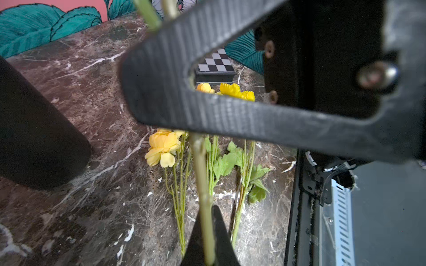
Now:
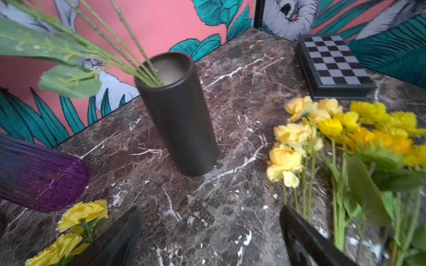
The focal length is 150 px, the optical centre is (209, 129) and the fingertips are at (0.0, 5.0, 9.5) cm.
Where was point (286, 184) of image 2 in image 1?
[163, 166]
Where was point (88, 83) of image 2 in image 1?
out of view
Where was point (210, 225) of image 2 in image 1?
[80, 239]
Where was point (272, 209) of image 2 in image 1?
[157, 193]
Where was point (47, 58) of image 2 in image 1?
out of view
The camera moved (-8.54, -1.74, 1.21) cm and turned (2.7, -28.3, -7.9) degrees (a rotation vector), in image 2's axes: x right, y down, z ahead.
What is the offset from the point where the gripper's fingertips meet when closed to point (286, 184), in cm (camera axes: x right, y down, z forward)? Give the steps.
Match in image 1: (163, 166)
Lens distortion: small
With the camera's turn undone = (163, 166) rotated by (-2.7, 28.3, 7.9) degrees = (233, 171)
Parallax in x = 233 − 286 = -53 px
Pixels from centre = 233 − 209 = 24 px
Depth = (focal length × move right − pixels from centre × move ahead) ÷ parallax = (150 × (-8.54) − 24 × 1.21) ÷ (-53) = (-1281 − 29.04) ÷ (-53) = -1310.04 ÷ (-53) = 24.7 cm
Right of the camera ≈ 12.8 cm
Down from the camera ≈ 8.7 cm
Offset = (right, down, depth) − fingertips = (12.8, 8.7, 24.7) − (0.0, 5.0, 9.5) = (12.8, 3.7, 15.2) cm
Between the fingers? no
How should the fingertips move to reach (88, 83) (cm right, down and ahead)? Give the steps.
Match in image 1: out of view, so can't triangulate
Estimated depth ≈ 12.8 cm
Right of the camera ≈ -10.3 cm
Down from the camera ≈ -3.7 cm
Offset = (right, down, depth) − fingertips = (-10.3, -3.7, 12.8) − (0.0, 5.0, 9.5) = (-10.3, -8.7, 3.3) cm
Between the fingers? no
